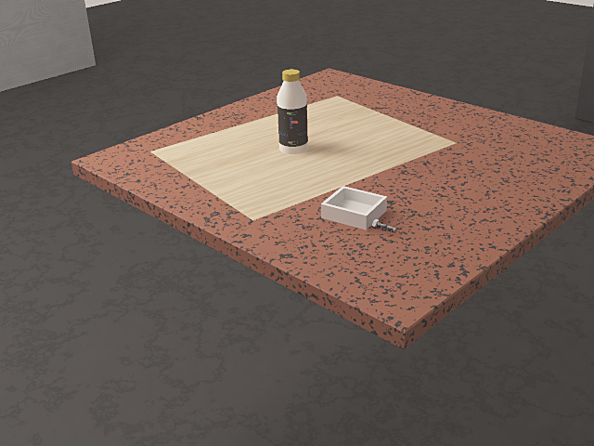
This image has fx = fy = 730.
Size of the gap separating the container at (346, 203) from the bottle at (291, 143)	20 cm
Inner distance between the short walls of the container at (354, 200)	7 cm
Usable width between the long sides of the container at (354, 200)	6 cm
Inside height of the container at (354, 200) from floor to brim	2 cm
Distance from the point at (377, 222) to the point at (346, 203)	8 cm
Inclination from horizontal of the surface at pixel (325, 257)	0°
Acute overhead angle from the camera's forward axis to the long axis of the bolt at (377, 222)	50°
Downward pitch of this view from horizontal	29°
